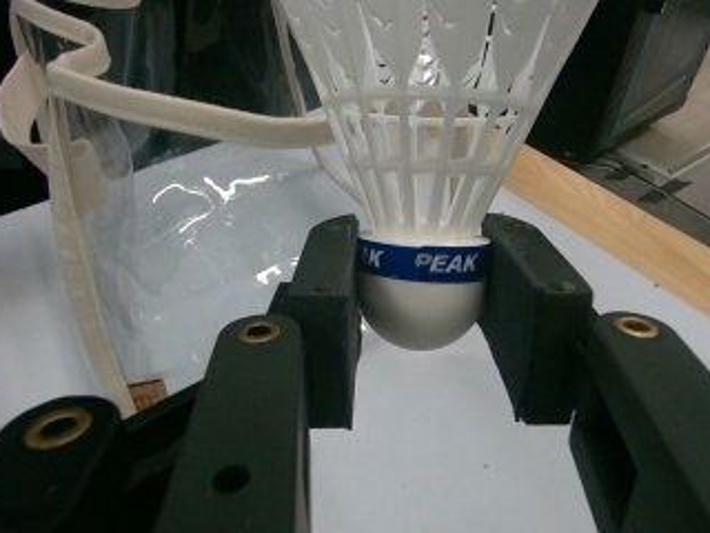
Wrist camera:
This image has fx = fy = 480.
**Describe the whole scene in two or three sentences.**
In the foreground, two dark gripper jaws pinch the round base of a white plastic shuttlecock that has a blue band reading PEAK. Behind it on the white surface is a transparent bag with cream-coloured trim and straps. A strip of light wood runs along the right side, with dark objects and a grey floor beyond it.

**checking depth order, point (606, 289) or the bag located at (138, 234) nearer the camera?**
point (606, 289)

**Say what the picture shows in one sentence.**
A dark two-jawed gripper holds a white shuttlecock with a blue PEAK band above a white surface, with a clear plastic bag behind it.

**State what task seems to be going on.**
A gripper is holding an object by its rounded base, apparently picking it up or moving it near a clear bag.

